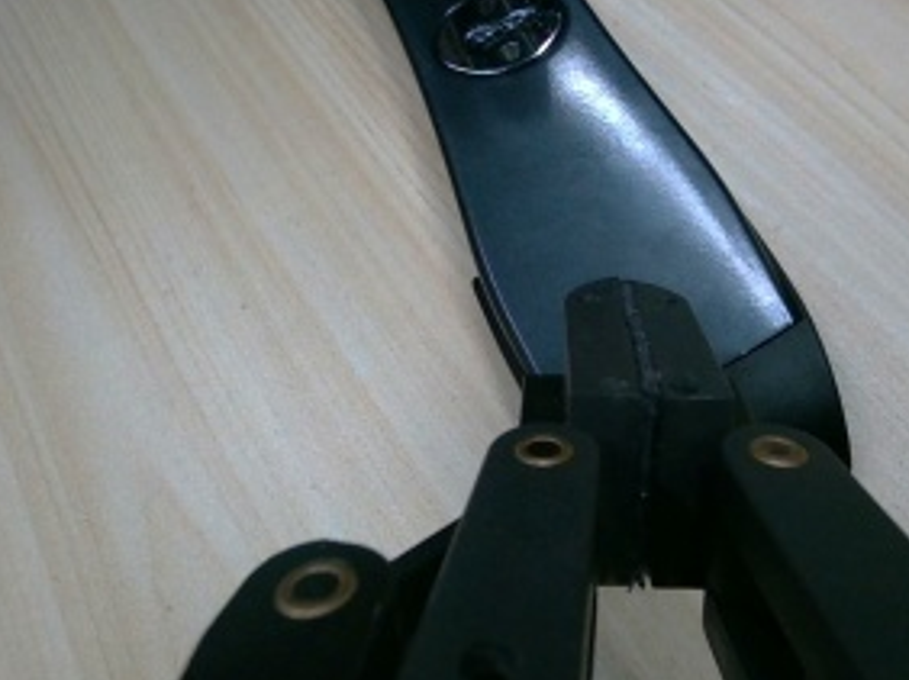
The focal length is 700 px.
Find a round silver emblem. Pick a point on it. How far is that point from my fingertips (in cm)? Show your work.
Where the fingertips would meet: at (615, 340), depth ≈ 11.2 cm
Round silver emblem: at (504, 27), depth ≈ 14.7 cm
Ahead = object depth − fingertip depth = 14.7 − 11.2 = 3.5 cm
Right of the fingertips ≈ -2.0 cm
Down from the fingertips ≈ -6.4 cm
Total distance = √(ahead² + right² + down²) = √(3.5² + (-2.0)² + (-6.4)²) = 7.6 cm
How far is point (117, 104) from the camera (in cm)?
17.0
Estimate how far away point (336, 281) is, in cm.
14.2
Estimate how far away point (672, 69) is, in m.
0.15
